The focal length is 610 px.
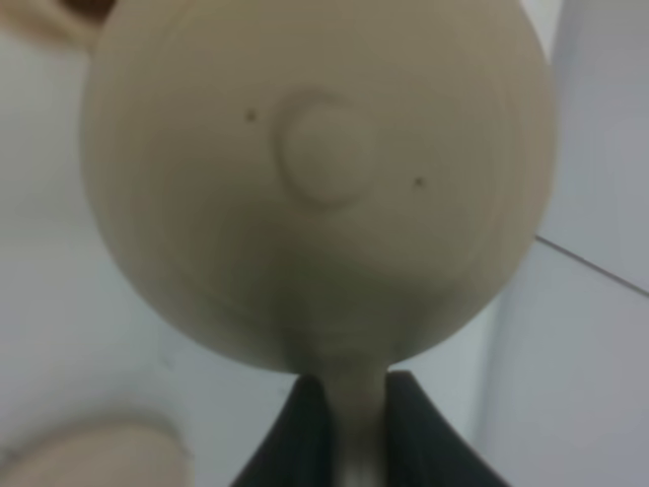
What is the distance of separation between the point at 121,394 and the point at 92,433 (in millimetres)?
20

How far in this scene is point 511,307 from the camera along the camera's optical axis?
526 millimetres

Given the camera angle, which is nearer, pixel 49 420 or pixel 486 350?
pixel 49 420

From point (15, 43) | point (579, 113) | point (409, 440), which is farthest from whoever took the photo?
point (579, 113)

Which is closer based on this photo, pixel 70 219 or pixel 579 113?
pixel 70 219

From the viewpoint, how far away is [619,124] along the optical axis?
405 mm

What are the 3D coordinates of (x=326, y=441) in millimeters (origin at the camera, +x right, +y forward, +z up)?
(1, 97, -31)

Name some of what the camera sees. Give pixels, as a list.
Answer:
- brown teapot (319, 183)

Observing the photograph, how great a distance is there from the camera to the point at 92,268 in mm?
242

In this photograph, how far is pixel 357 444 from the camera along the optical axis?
10.3 cm

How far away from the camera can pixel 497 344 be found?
1.809ft

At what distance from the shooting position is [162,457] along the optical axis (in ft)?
0.991

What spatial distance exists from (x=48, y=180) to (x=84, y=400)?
0.102 m

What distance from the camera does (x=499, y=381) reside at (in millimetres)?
563

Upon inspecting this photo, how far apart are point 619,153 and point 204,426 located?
1.034ft

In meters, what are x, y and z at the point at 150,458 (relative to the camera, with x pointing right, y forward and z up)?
(-0.082, 0.296, -0.101)

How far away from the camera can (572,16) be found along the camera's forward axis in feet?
1.338

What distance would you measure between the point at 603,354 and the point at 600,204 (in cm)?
11.8
